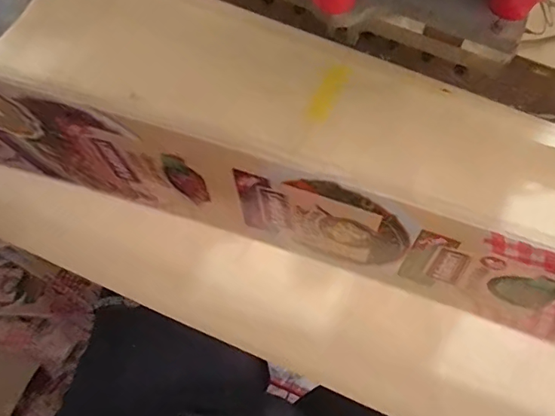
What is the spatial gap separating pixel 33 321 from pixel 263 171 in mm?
1050

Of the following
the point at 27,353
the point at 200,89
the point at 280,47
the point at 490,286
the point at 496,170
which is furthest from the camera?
the point at 27,353

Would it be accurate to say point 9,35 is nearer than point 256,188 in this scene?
No

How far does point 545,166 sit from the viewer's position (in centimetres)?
40.7

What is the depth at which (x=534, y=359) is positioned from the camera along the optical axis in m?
0.36

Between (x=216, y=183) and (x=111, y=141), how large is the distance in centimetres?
6.5

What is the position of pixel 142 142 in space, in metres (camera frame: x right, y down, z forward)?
(-0.075, -0.037, 0.286)

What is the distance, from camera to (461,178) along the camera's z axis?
0.43 m

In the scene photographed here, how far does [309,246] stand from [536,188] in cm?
22.4

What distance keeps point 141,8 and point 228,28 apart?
0.299 feet

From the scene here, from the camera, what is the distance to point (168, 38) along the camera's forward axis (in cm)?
52.1

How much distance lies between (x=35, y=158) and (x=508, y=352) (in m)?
0.38

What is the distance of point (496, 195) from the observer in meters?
0.41

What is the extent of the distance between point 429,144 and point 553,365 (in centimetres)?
21.6

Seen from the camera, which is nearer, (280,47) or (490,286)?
(490,286)

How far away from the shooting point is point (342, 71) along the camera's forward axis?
44.9 centimetres

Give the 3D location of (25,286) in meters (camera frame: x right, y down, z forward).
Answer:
(-0.554, 0.177, 1.147)

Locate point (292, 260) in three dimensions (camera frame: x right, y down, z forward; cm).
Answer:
(1.4, 4.3, 39.3)

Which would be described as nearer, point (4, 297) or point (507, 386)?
point (507, 386)

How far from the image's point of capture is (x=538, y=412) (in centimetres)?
36.3

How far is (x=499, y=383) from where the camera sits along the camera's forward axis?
36.9 cm

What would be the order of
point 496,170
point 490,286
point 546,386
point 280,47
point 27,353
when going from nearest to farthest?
1. point 490,286
2. point 546,386
3. point 496,170
4. point 280,47
5. point 27,353

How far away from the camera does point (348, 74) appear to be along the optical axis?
0.45m
